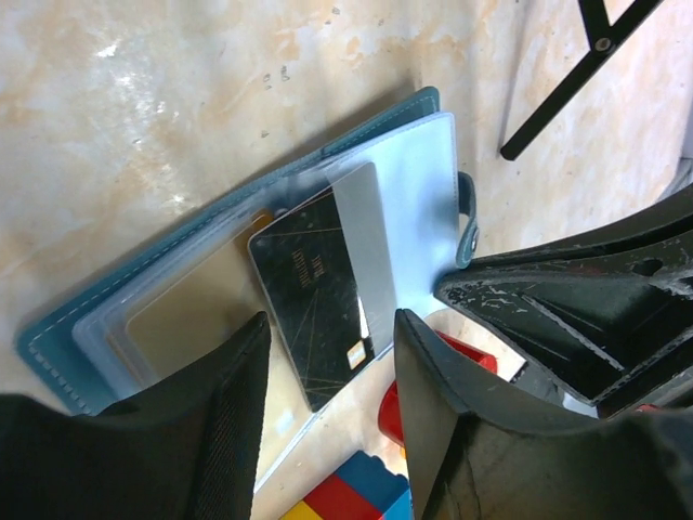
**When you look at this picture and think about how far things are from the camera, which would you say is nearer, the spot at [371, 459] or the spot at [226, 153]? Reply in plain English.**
Between the spot at [226, 153] and the spot at [371, 459], the nearer to the camera turns out to be the spot at [226, 153].

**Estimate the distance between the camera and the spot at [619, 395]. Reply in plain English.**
The z-distance from the camera to the spot at [619, 395] is 19.0 centimeters.

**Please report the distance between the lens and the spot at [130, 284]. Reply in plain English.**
Looking through the camera, the spot at [130, 284] is about 11.8 centimeters away.

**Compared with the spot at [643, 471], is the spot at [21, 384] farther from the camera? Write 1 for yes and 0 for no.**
1

